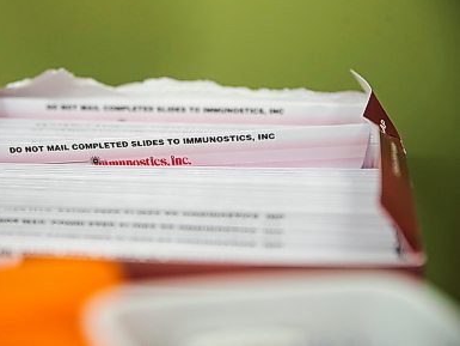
(1) Judging from the image, how far is the spot at pixel (x=428, y=223) from the brown cardboard flap seen at (x=396, y=178)?
A: 0.116m
B: 0.181m
Solution: A
(2) Which of these is closer to the viewer: the spot at pixel (x=428, y=223) or the brown cardboard flap seen at (x=396, y=178)?
A: the brown cardboard flap seen at (x=396, y=178)
B: the spot at pixel (x=428, y=223)
Solution: A
(3) In three-dimensional space, how far apart are the spot at pixel (x=185, y=32) and the spot at pixel (x=265, y=223)?
A: 0.908m
B: 0.252m
C: 0.133m
D: 0.478m
Solution: C
(4) Distance of the spot at pixel (x=265, y=223) from the lens?
A: 0.209m
B: 0.296m
Solution: B
(5) what is distance of the spot at pixel (x=185, y=32) to the camera
A: 0.282m
B: 0.881m
C: 0.412m
D: 0.603m
Solution: C
(6) Need depth of the spot at pixel (x=69, y=22) from the camera.
A: 0.416m
B: 0.244m
Solution: A
